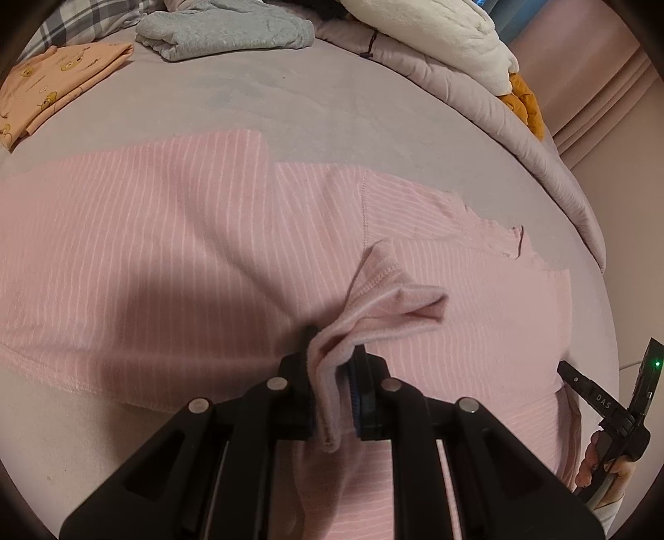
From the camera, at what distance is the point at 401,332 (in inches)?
4.57

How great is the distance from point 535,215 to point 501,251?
225mm

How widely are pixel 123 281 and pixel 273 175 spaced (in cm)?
9.9

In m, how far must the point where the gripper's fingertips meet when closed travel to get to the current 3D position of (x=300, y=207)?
0.072

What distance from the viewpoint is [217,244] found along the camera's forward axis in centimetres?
10.9

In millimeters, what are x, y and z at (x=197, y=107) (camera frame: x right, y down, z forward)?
(-102, -124, 143)

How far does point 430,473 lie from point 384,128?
0.256m

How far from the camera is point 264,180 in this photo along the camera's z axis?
0.383 ft

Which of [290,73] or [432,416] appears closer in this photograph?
[432,416]

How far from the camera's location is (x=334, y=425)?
81 mm

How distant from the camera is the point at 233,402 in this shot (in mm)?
71

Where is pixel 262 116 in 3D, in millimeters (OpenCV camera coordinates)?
(-52, -116, 161)

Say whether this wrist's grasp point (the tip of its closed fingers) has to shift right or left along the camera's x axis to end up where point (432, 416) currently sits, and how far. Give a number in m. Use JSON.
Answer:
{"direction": "right", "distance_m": 0.032}

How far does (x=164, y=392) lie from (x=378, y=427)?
0.262 ft

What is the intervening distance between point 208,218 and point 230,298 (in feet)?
0.128

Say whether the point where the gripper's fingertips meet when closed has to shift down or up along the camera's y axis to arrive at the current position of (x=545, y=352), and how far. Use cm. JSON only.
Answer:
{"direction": "down", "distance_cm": 4.3}

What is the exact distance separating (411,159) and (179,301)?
210 mm

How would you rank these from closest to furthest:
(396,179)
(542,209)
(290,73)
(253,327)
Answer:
(253,327)
(396,179)
(290,73)
(542,209)

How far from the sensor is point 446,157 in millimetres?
245

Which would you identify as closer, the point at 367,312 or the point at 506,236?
the point at 367,312

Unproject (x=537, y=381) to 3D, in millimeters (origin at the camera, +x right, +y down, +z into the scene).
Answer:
(179, 95, 153)

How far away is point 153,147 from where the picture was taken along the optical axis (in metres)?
0.116

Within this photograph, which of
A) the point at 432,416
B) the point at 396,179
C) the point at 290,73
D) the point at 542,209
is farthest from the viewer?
the point at 542,209

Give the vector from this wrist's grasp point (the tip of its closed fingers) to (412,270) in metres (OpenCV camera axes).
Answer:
(0.047, -0.036, 0.013)

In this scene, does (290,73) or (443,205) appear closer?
(443,205)

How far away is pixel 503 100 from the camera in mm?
446

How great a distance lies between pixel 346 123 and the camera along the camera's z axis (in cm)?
19.4
